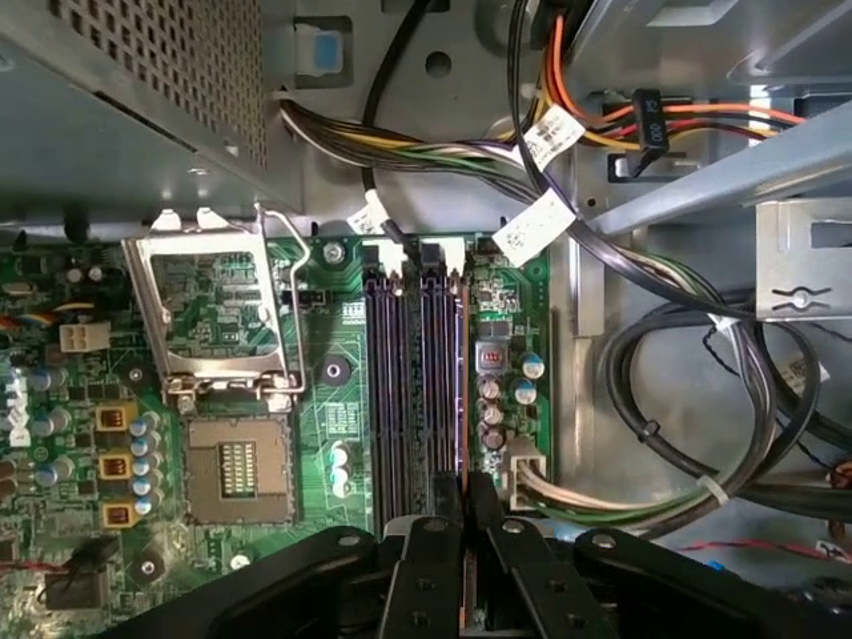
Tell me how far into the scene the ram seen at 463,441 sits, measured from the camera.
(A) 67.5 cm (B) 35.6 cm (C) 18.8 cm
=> C
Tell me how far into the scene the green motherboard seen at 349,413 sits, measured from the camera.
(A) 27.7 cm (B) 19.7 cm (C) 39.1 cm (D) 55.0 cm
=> B
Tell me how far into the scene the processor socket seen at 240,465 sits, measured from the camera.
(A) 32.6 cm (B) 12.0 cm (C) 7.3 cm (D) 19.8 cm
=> D
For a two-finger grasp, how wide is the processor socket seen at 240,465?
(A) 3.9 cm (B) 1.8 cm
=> A
